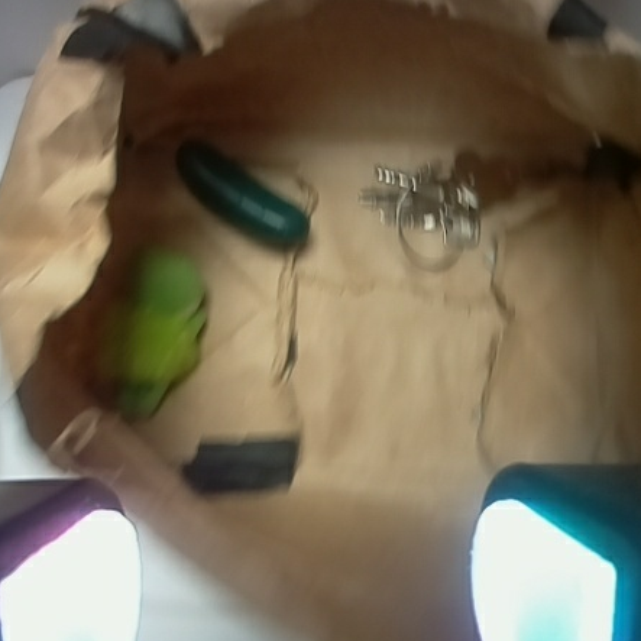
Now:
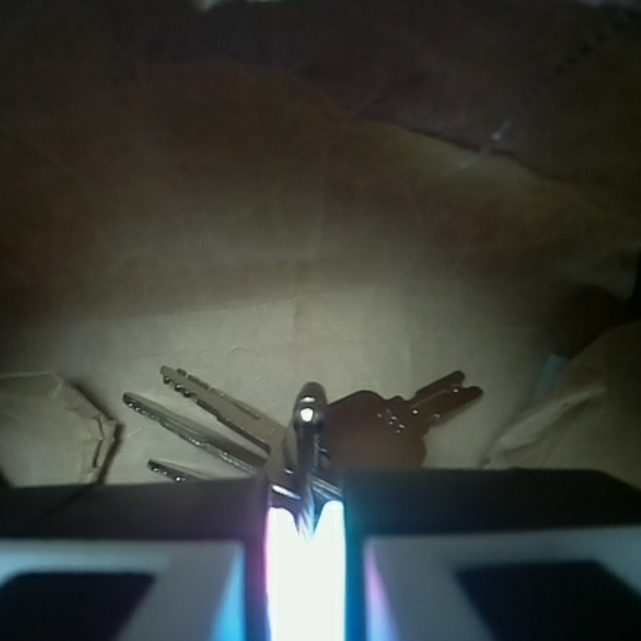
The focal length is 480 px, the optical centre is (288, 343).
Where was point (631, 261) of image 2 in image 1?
[586, 150]
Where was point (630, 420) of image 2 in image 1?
[573, 232]
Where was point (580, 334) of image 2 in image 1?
[554, 186]
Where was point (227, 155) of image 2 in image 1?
[400, 67]
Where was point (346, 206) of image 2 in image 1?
[448, 101]
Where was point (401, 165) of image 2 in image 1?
[478, 83]
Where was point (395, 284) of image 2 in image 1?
[464, 146]
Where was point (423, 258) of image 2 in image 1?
[480, 134]
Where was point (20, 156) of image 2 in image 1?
[314, 53]
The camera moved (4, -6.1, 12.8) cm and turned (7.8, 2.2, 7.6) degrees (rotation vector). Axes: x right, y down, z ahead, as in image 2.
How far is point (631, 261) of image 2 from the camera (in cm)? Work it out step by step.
In image 1: (586, 150)
Lens distortion: too large to triangulate
Depth ≈ 11.5 cm
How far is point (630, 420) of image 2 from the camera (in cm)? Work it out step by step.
In image 1: (573, 232)
Lens distortion: too large to triangulate
Depth ≈ 11.7 cm
